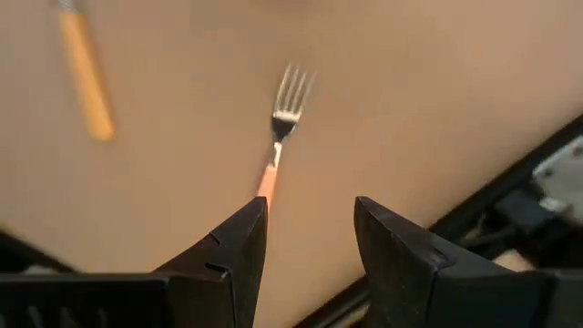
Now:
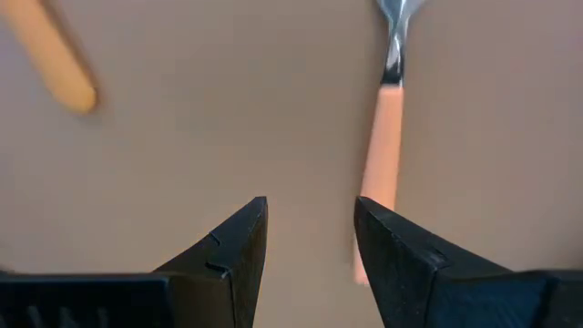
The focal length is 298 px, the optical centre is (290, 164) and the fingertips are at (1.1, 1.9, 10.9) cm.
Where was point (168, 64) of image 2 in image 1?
[163, 126]
